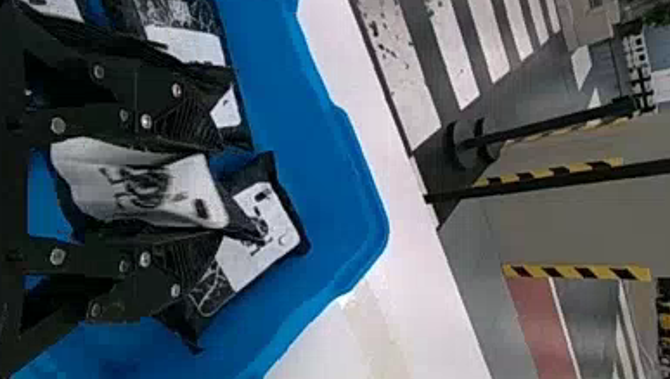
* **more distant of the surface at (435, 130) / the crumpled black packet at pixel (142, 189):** surface at (435, 130)
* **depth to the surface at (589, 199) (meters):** 2.02
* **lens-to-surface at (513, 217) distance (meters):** 2.33
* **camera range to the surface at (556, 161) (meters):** 2.21
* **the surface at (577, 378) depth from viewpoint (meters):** 3.51
